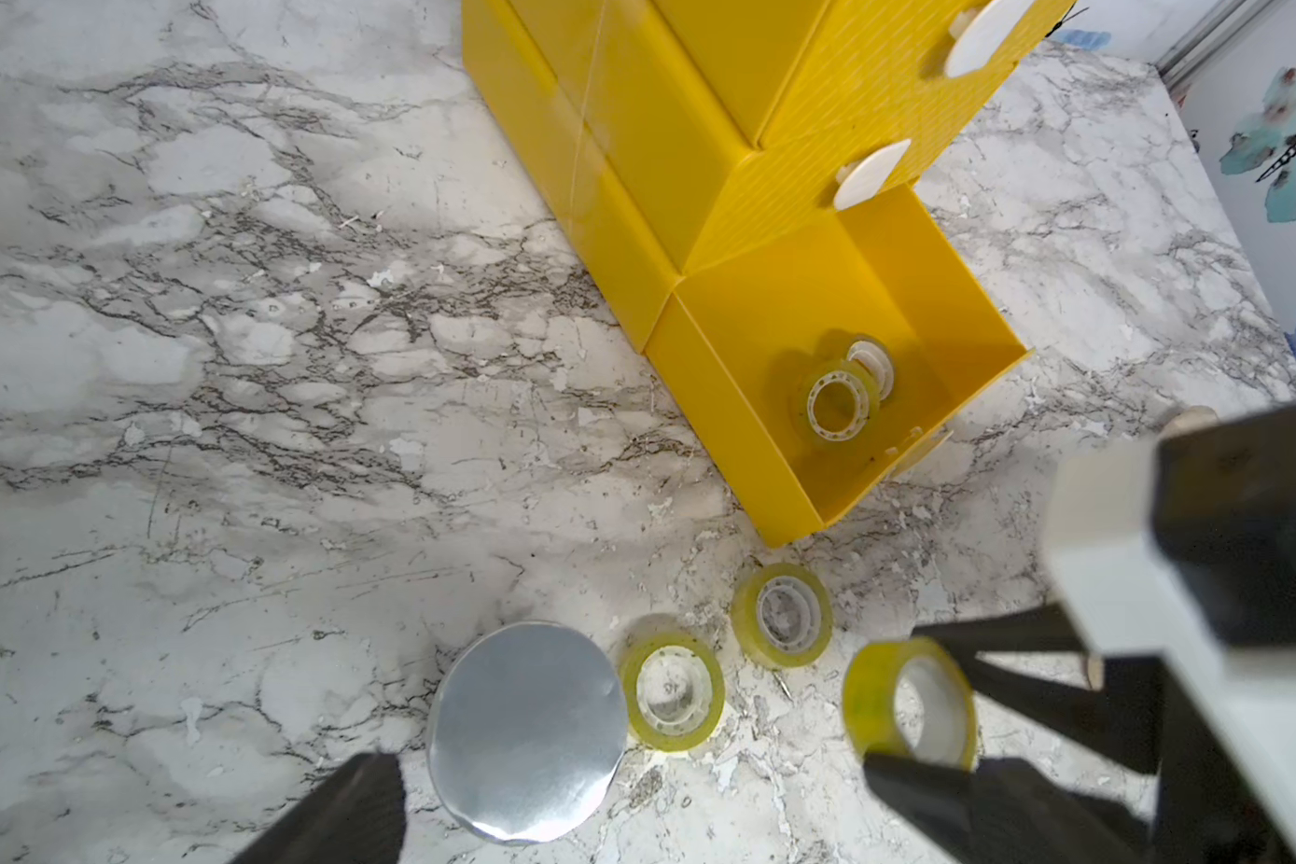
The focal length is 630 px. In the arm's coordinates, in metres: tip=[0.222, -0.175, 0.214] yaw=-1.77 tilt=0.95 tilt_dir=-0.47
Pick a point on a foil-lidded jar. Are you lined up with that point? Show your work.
Foil-lidded jar: at (525, 731)
Spot straight below the gripper: (556, 762)
Offset right in the image ≈ -0.010 m
Offset up in the image ≈ 0.009 m
Image right, in the arm's axes = (cos(yaw), sin(yaw)) = (cos(-1.77), sin(-1.77)) = (-0.198, -0.980)
Image up, in the arm's axes = (-sin(yaw), cos(yaw)) = (0.980, -0.198)
Move = offset right × image right + offset up × image up = -0.010 × (-0.198, -0.980) + 0.009 × (0.980, -0.198) = (0.011, 0.008) m
Goal = tip + move = (0.222, -0.175) + (0.011, 0.008) = (0.233, -0.167) m
Length of the move = √(0.011² + 0.008²) = 0.014 m
Lined up (within 0.02 m)? 0.014 < 0.02, so yes
